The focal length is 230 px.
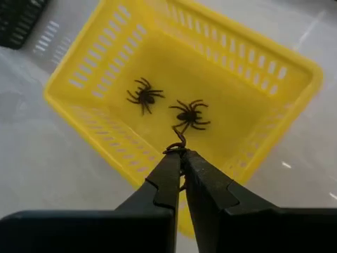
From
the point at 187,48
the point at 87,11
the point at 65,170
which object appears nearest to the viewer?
the point at 187,48

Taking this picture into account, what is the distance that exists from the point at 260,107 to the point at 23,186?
9.77 inches

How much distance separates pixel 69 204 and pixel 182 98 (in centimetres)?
14.9

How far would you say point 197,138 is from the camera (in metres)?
0.182

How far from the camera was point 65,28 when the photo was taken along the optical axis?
254 millimetres

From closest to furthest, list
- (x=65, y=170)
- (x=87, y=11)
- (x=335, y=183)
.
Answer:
(x=335, y=183)
(x=65, y=170)
(x=87, y=11)

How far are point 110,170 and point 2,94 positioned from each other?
0.595 feet

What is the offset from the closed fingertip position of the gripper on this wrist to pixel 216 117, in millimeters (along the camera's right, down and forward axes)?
(29, -25, 70)

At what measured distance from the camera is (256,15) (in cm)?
18.6

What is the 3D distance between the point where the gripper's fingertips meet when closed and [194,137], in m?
0.075

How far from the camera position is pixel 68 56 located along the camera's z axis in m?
0.170

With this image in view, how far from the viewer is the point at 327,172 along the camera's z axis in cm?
15.5

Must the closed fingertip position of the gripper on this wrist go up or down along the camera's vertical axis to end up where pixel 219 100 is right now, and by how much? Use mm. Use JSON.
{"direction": "up", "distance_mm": 38}

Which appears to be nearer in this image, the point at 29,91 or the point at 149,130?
the point at 149,130

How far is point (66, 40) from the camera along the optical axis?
0.250 metres

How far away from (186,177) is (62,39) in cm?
23.4

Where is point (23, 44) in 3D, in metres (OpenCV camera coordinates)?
(-0.171, -0.096, 0.262)

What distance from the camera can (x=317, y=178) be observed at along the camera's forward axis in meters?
0.157

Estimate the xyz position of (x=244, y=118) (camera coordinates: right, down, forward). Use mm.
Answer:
(57, -6, 173)

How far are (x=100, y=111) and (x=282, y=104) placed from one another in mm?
143

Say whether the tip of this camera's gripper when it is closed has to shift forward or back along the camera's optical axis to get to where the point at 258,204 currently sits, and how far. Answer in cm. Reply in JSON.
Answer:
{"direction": "back", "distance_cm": 4.8}

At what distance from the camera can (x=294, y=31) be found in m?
0.175

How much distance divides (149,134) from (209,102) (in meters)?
0.057

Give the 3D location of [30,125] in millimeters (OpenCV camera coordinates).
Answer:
(-153, 0, 250)

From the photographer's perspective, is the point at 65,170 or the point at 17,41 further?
the point at 17,41

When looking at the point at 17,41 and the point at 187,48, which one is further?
the point at 17,41

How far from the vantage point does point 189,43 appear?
187 millimetres
